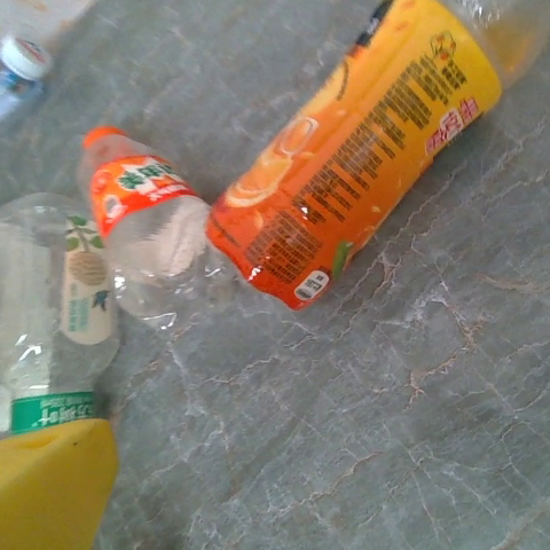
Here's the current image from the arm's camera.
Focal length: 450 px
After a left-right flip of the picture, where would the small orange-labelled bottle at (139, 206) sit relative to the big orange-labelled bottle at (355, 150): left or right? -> right
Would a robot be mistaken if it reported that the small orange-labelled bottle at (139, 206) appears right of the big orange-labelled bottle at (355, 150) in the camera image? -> yes
